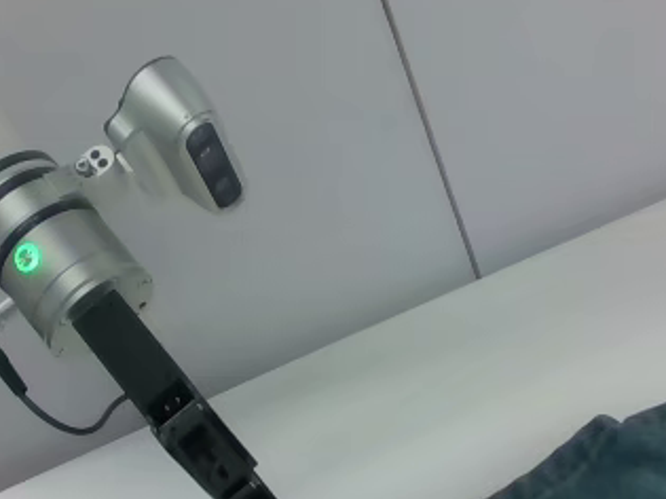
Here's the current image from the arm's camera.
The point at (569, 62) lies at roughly 37 inches from the camera.
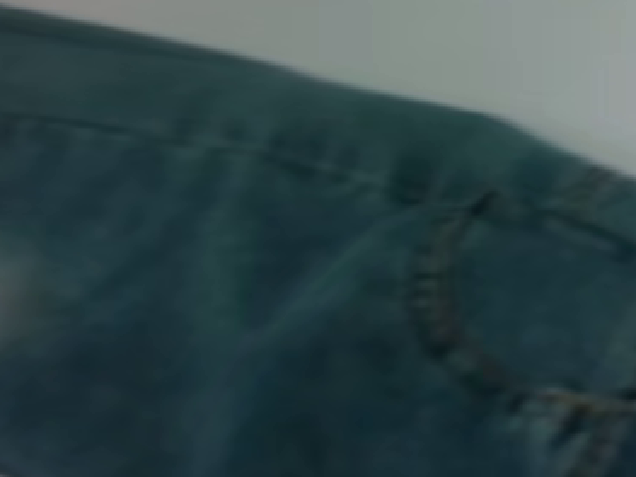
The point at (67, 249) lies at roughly 16 inches from the camera.
